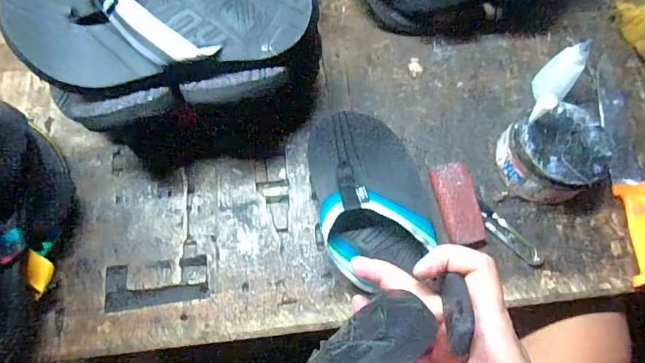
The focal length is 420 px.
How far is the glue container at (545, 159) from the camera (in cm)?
45.7
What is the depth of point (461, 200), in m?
0.447
